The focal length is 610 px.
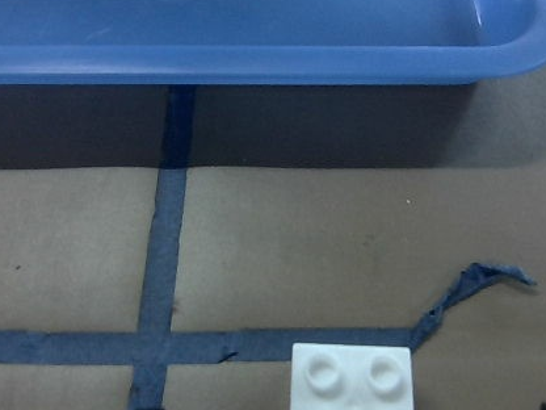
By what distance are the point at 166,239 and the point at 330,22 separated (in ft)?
0.383

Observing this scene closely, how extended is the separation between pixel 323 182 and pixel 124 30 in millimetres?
107

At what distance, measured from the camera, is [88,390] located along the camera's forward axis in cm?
17.8

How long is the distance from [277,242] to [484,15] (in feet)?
0.438

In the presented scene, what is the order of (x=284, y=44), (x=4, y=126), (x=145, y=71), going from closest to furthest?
(x=145, y=71) → (x=4, y=126) → (x=284, y=44)

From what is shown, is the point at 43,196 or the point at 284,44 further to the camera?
the point at 284,44

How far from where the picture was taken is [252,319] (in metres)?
0.188

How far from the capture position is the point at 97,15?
25.5 centimetres

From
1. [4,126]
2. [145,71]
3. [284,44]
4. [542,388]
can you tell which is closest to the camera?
[542,388]

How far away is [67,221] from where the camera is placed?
0.677 feet

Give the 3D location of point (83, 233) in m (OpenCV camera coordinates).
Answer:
(-0.062, 0.009, 0.204)

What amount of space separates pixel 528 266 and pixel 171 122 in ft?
0.442

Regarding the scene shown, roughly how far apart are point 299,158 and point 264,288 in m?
0.051

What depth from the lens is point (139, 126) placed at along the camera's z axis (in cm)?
22.6

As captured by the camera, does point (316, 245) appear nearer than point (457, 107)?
Yes

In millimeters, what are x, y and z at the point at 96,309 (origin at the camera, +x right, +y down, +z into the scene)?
(-54, 32, 191)

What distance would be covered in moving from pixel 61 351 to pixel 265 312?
6.2cm

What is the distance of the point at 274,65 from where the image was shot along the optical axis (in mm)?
198

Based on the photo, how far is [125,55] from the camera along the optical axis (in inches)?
7.87

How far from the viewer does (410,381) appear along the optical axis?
15.9cm

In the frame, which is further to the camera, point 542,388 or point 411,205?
point 411,205

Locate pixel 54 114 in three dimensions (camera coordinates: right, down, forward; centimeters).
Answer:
(-8.0, -3.3, 22.9)

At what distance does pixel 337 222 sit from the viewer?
20.5cm
